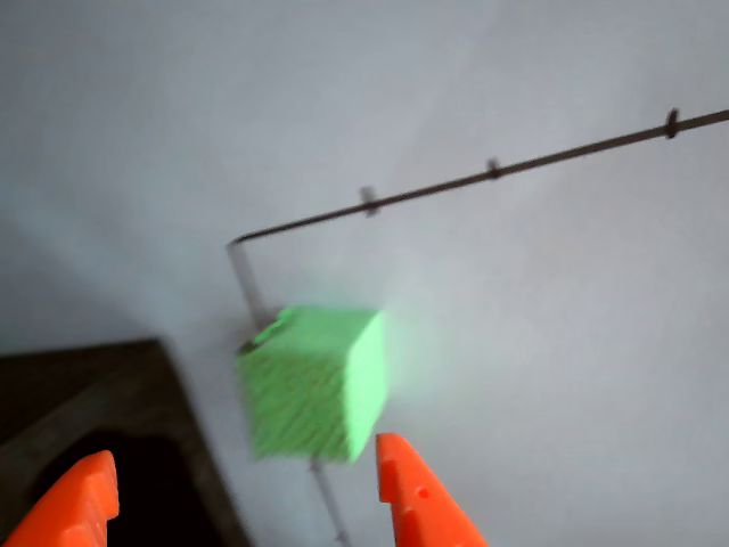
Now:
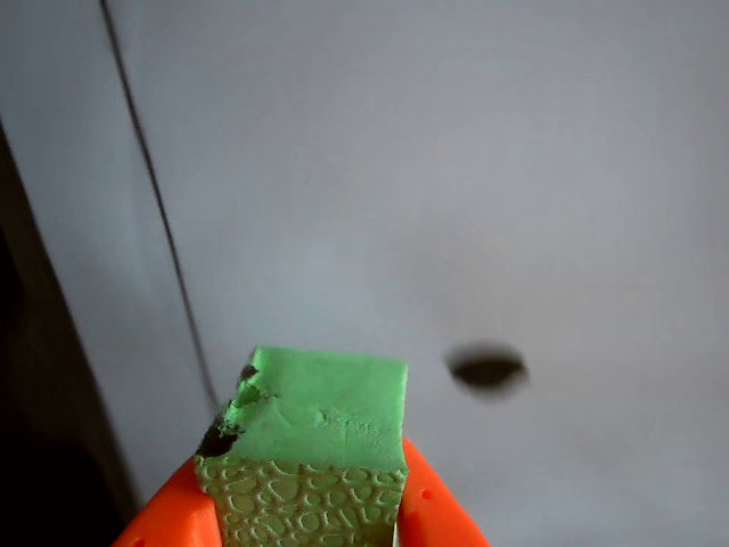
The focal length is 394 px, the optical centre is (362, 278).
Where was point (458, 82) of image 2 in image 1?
[633, 419]
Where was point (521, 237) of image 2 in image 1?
[712, 531]
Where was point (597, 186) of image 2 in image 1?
out of view
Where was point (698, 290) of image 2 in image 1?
out of view
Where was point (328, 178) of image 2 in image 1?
[512, 487]
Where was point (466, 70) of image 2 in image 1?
[640, 410]
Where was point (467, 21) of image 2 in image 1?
[636, 377]
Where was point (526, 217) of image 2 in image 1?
[716, 515]
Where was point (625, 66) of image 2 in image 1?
out of view
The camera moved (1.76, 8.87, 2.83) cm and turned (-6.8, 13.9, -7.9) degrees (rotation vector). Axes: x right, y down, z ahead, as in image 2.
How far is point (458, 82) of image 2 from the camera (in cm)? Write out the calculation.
In image 1: (633, 419)
Lens distortion: small
With the camera's turn undone = (633, 419) rotated by (6.8, -13.9, 7.9) degrees = (489, 380)
Shift in y = 380 - 82 = 298 px
Pixels from centre = 380 - 278 = 102 px
Depth = (focal length · move down - pixels from centre · move ahead) / shift = (394 · 8.87 - 102 · 2.83) / 298 = (3494.78 - 288.66) / 298 = 3206.12 / 298 = 10.8 cm
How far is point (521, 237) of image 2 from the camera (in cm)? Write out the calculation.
In image 1: (712, 531)
Lens distortion: too large to triangulate
Depth by eye ≈ 12.2 cm
